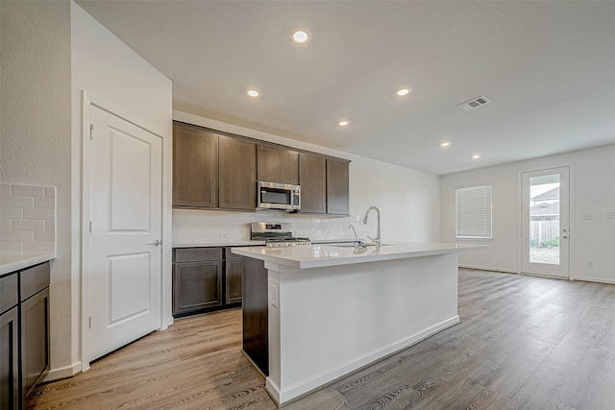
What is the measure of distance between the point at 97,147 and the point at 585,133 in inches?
257

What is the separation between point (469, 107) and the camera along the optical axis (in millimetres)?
3271

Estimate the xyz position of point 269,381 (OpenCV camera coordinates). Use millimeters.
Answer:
(-242, 1128, 1666)

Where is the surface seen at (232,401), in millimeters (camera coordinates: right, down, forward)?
(-452, 1181, 1564)

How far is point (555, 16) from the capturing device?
1864mm

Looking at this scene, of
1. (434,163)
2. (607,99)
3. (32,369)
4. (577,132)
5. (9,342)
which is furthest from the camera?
(434,163)

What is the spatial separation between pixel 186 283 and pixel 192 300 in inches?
8.2

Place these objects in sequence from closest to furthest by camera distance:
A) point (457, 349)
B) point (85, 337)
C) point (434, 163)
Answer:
point (85, 337) < point (457, 349) < point (434, 163)

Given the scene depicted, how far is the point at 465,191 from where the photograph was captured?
7035 millimetres

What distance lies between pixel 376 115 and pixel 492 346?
2.87 metres

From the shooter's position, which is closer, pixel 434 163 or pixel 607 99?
pixel 607 99

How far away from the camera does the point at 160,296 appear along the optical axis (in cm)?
265

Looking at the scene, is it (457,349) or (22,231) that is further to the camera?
(457,349)

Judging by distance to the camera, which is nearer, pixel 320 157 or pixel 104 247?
pixel 104 247

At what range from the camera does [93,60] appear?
6.63ft

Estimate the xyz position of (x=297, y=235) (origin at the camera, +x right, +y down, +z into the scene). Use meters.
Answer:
(-0.18, 0.54, 4.58)

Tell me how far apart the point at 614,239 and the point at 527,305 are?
2983 mm

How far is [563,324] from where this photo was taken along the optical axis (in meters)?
2.85

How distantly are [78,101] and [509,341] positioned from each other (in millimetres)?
4116

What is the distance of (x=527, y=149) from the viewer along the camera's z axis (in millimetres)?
5051

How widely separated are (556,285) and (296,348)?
549 cm

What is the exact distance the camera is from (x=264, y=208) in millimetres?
3875

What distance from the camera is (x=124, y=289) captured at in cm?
226
